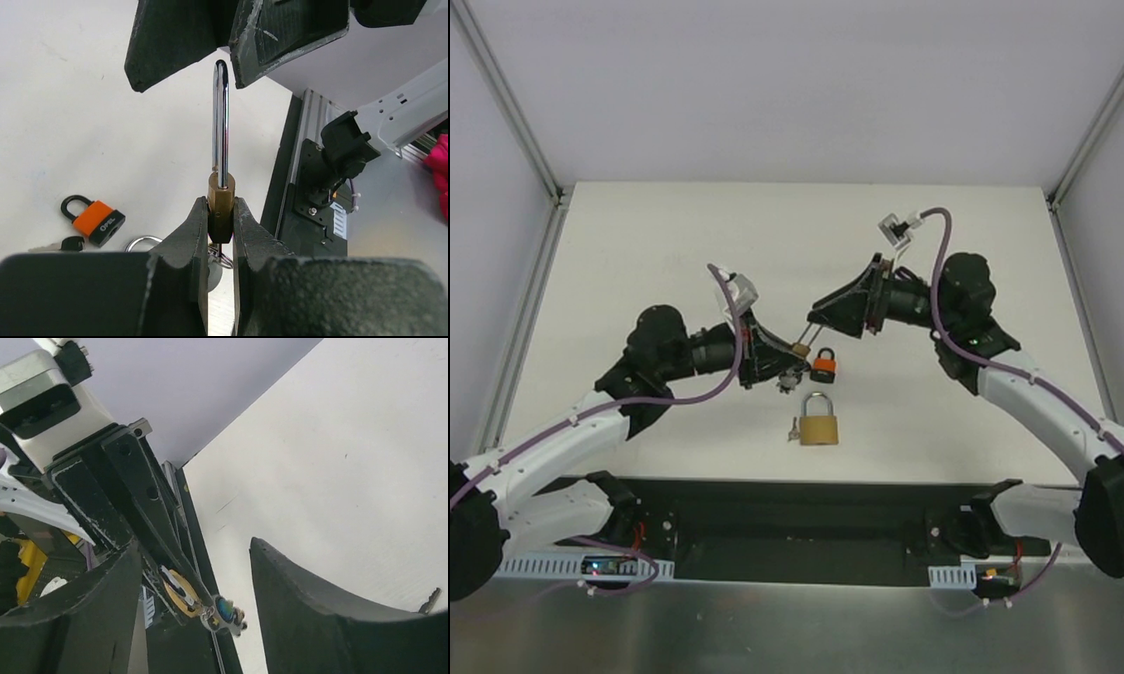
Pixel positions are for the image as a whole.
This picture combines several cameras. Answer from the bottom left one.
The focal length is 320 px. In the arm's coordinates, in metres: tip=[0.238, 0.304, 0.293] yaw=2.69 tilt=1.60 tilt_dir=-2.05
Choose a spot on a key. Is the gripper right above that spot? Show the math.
Key: pixel (224, 612)
Spot straight below the gripper: (389, 672)
Error right in the picture ≈ -0.037 m
Error up in the picture ≈ 0.001 m
Picture right, in the arm's axes = (cos(yaw), sin(yaw)) = (cos(2.69), sin(2.69)) = (-0.900, 0.436)
Picture up, in the arm's axes = (-sin(yaw), cos(yaw)) = (-0.436, -0.900)
Move = error right × picture right + error up × picture up = -0.037 × (-0.900, 0.436) + 0.001 × (-0.436, -0.900) = (0.033, -0.017) m
Goal = tip + move = (0.238, 0.304) + (0.033, -0.017) = (0.271, 0.287) m
Distance to move = √(0.033² + (-0.017)²) = 0.037 m
Lined up (within 0.02 m)? 0.037 ≥ 0.02, so no
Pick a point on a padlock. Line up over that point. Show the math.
Padlock: pixel (181, 592)
Spot straight below the gripper: (389, 672)
Error right in the picture ≈ -0.046 m
Error up in the picture ≈ 0.007 m
Picture right, in the arm's axes = (cos(yaw), sin(yaw)) = (cos(2.69), sin(2.69)) = (-0.900, 0.436)
Picture up, in the arm's axes = (-sin(yaw), cos(yaw)) = (-0.436, -0.900)
Move = error right × picture right + error up × picture up = -0.046 × (-0.900, 0.436) + 0.007 × (-0.436, -0.900) = (0.038, -0.026) m
Goal = tip + move = (0.238, 0.304) + (0.038, -0.026) = (0.276, 0.278) m
Distance to move = √(0.038² + (-0.026)²) = 0.046 m
Lined up to begin with (within 0.02 m)? 0.046 ≥ 0.02, so no
